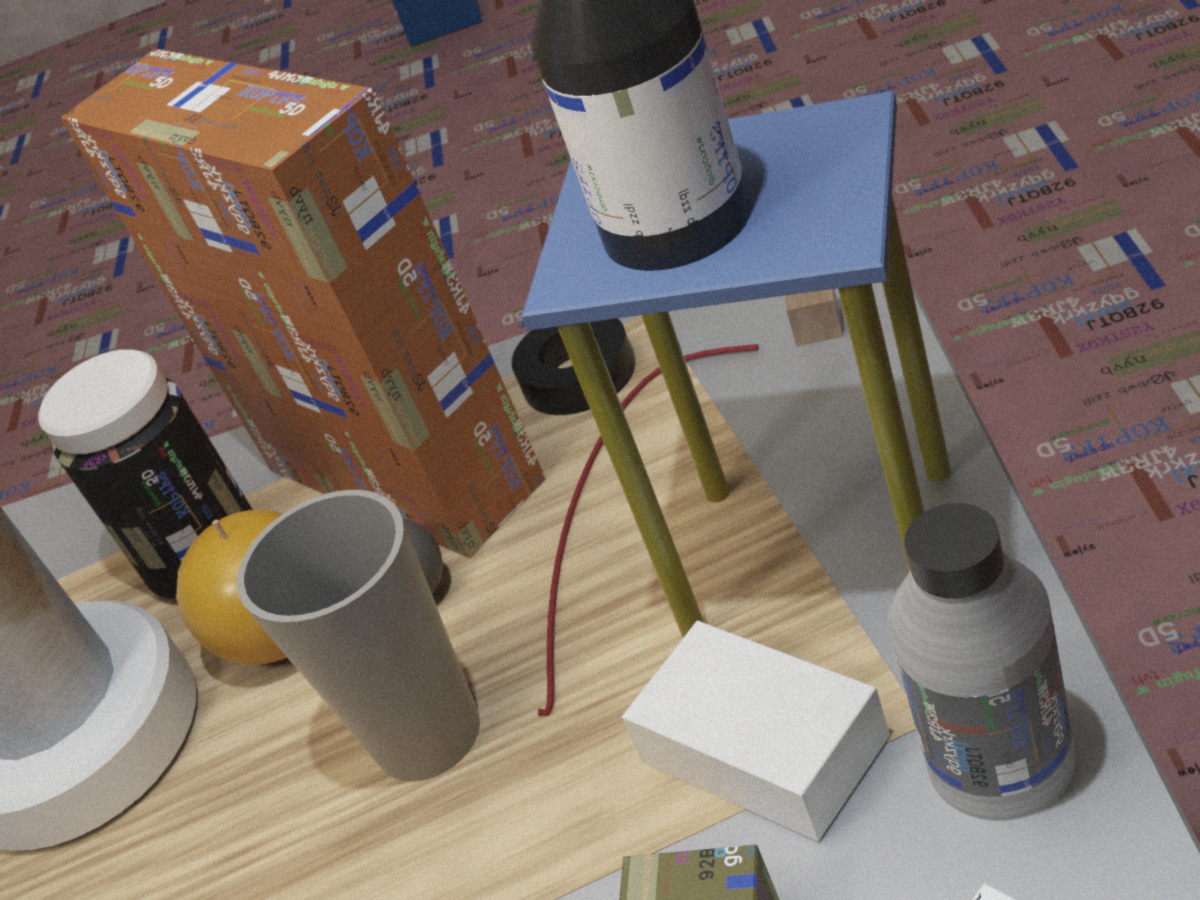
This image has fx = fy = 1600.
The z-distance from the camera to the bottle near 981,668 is 51 cm.
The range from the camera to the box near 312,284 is 66 cm.
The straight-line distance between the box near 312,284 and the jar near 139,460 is 14 cm.
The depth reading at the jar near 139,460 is 73 cm.
